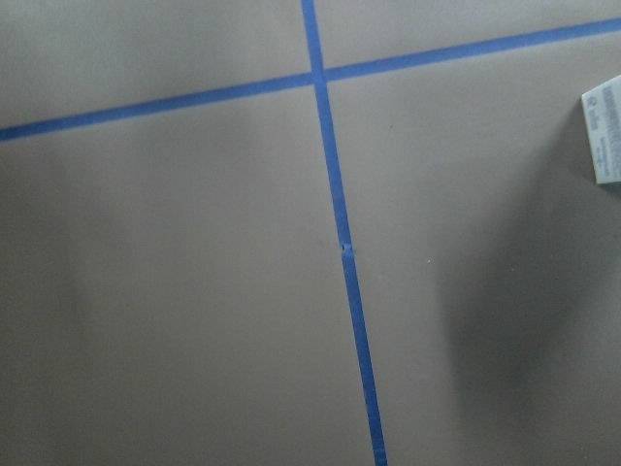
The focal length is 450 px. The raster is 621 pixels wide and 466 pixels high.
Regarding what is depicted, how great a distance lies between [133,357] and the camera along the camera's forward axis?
1.203ft

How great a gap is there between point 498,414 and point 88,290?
344mm

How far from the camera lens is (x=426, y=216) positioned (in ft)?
1.159

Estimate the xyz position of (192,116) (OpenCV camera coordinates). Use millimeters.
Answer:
(-93, -94, 354)

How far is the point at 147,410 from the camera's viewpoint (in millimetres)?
369

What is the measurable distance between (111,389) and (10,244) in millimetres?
144

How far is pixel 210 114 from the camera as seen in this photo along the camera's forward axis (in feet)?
1.159

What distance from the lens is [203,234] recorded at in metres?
0.359

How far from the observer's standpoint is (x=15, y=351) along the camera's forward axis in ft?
1.211

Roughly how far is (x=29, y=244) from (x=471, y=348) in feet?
1.193

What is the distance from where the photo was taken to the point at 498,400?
1.182 ft

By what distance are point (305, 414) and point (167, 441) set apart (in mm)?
116

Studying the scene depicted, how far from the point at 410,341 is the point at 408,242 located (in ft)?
0.260

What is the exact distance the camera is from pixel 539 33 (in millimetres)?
342

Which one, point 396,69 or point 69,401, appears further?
point 69,401

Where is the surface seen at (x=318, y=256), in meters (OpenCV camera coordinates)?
(0.006, 0.017, 0.358)

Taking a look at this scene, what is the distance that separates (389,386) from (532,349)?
0.382 ft

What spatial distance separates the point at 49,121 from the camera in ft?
1.173

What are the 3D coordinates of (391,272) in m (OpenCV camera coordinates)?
(0.064, 0.029, 0.357)
